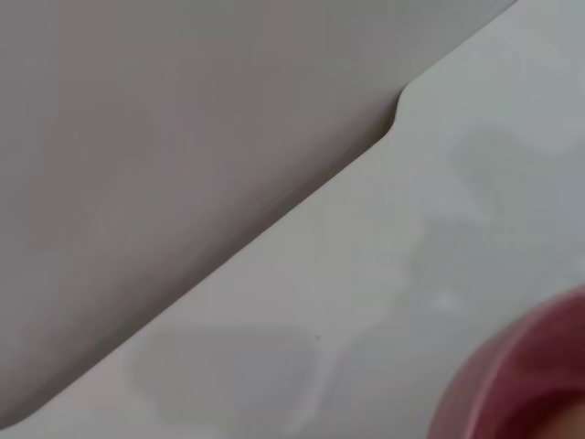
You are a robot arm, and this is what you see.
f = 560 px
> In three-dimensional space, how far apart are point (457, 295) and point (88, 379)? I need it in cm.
21.9 centimeters
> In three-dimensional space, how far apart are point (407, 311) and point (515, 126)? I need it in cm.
17.2 centimeters
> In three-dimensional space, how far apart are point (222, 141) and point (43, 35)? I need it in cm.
12.7 centimeters
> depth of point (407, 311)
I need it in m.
0.329 meters
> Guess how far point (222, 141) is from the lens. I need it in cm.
32.2 centimeters
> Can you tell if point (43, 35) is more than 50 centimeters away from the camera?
no
